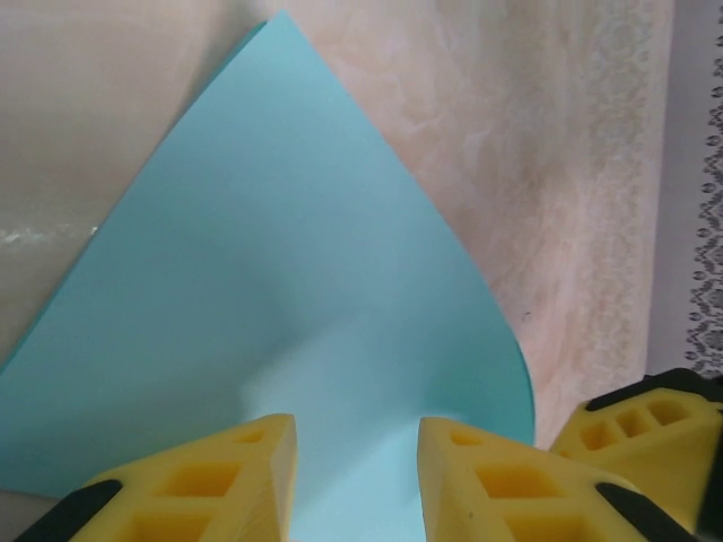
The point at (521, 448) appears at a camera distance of 7 centimetres.
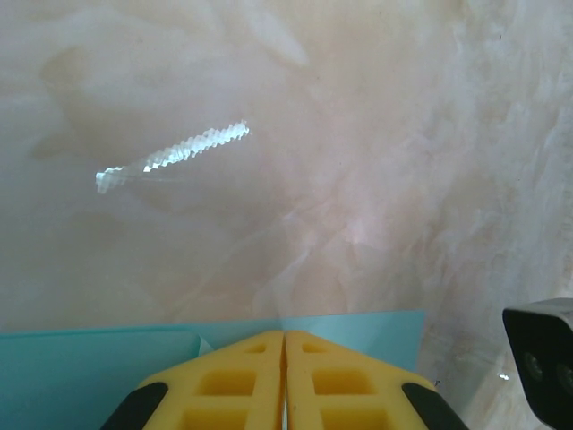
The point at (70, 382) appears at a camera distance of 6 centimetres.
